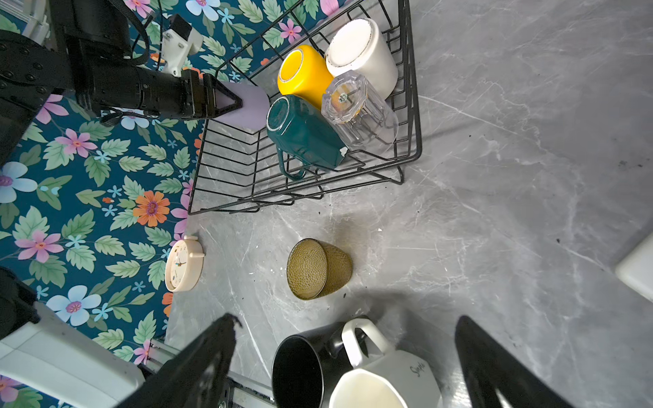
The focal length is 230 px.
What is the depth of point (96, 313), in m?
0.59
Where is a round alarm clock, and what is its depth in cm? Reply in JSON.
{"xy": [184, 262], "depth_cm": 59.5}
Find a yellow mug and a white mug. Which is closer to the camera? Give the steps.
Yellow mug: pixel (304, 78), depth ≈ 32.7 cm
White mug: pixel (357, 51), depth ≈ 29.6 cm
Comparison: 29.6 < 32.7
Closer: white mug
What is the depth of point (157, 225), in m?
0.72
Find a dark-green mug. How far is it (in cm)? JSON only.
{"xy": [302, 135], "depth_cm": 30.9}
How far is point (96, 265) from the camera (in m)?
0.60
